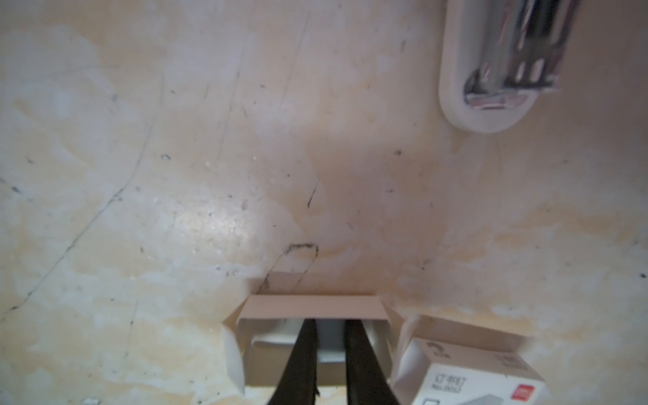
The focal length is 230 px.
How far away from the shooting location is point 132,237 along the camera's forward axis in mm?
82

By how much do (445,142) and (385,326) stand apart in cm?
6.5

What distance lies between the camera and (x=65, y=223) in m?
0.08

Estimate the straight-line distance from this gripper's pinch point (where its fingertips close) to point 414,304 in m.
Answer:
0.04

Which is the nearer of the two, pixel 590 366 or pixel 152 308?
pixel 152 308

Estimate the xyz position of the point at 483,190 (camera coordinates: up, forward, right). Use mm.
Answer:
(3, 83, 57)

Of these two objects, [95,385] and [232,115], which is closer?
[232,115]

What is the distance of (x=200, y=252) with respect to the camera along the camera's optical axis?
3.35 inches

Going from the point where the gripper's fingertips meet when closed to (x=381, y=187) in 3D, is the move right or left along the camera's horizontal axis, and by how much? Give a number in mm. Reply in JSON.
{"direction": "right", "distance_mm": 20}

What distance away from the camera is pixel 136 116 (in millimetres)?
70

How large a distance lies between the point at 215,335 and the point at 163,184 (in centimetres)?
6.4

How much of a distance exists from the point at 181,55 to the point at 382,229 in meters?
0.08

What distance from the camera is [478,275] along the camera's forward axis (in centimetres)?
9.4

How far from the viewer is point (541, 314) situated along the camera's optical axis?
0.10 metres

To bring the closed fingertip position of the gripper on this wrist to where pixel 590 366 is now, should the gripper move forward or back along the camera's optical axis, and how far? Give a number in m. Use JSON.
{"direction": "forward", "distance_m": 0.021}

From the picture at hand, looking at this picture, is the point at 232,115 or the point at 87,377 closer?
the point at 232,115

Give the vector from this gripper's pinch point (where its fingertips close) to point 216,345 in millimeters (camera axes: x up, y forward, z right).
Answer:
(-10, 5, -48)

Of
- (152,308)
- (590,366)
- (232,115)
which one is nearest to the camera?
(232,115)

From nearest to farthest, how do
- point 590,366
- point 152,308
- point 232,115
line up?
point 232,115 → point 152,308 → point 590,366

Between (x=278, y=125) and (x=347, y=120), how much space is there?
2.2 centimetres

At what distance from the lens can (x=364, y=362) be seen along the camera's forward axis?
0.07m

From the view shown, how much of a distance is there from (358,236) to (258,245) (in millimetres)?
38

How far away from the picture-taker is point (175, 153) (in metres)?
0.07

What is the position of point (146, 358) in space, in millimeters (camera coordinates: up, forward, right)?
(-66, 99, -80)

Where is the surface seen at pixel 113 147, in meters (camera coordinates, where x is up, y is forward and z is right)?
(0.015, 0.073, -0.069)

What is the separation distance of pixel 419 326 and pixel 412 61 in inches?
3.90

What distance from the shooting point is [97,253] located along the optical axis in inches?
3.27
